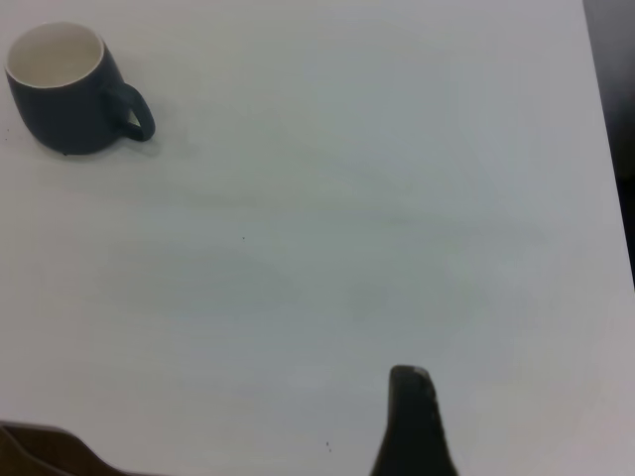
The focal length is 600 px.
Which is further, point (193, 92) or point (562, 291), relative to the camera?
point (193, 92)

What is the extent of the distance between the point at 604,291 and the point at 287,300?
0.270 meters

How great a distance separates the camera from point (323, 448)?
0.446m

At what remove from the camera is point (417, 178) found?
569 mm

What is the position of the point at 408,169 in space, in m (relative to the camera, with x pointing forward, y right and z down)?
(0.573, 0.091, -0.070)

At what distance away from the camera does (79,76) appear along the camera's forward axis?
49.5cm

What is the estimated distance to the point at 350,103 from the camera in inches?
24.01

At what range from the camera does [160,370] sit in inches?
18.49

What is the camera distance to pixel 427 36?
66.0 centimetres

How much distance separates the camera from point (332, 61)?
2.088 ft

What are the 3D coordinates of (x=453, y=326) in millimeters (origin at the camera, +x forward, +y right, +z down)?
(497, 116, 69)

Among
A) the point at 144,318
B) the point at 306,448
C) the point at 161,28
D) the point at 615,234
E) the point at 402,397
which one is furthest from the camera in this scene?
the point at 161,28

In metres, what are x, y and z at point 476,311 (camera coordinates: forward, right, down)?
(0.504, 0.137, 0.057)

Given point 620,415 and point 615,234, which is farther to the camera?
point 615,234

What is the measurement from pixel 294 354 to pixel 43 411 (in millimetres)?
191

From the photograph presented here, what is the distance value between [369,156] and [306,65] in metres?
0.131

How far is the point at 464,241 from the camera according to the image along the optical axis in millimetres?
537

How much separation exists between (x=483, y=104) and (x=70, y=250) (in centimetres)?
41.9

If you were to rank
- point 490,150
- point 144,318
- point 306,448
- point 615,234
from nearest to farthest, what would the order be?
1. point 306,448
2. point 144,318
3. point 615,234
4. point 490,150

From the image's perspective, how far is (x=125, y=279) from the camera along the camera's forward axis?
506 millimetres

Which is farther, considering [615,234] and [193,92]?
[193,92]

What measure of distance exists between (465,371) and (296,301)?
0.480ft

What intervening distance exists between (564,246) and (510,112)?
0.155 meters
